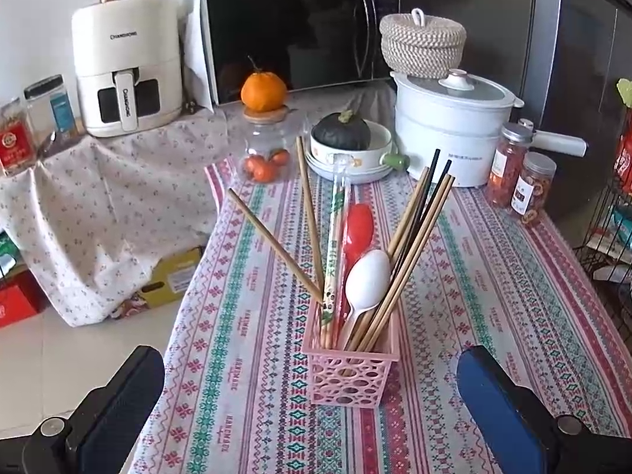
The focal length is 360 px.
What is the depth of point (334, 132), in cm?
62.0
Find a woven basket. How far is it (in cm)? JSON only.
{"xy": [423, 46], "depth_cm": 55.5}
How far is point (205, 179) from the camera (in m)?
0.798
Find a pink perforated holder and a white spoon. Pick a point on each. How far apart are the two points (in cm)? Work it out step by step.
Pink perforated holder: at (351, 379), depth ≈ 30.5 cm
White spoon: at (368, 280), depth ≈ 30.2 cm
Gap across the image ≈ 8.9 cm
Depth gap = 30.5 - 30.2 = 0.3 cm
Straight-line distance = √(gap across the image² + depth gap²) = √(8.9² + 0.3²) = 8.9 cm
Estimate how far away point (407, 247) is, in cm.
30.6
